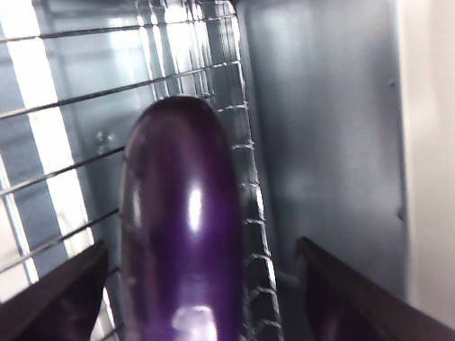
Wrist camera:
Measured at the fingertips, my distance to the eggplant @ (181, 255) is 0.012 m.
